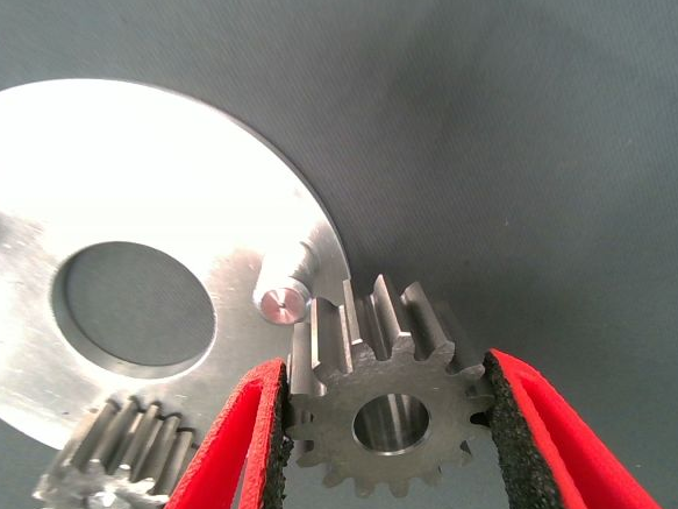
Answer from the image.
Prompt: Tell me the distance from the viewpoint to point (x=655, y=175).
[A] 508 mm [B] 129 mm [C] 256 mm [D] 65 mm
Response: B

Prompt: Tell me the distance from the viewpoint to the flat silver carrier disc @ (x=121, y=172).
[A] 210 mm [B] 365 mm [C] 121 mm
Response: C

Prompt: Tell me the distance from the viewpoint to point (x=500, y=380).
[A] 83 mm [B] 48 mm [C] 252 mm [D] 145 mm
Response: A

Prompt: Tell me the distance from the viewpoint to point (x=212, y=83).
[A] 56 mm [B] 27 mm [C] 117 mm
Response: C

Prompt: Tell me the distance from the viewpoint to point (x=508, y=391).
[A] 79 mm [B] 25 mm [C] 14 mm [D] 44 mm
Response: A

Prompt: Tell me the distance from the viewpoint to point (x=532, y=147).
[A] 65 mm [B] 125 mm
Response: B

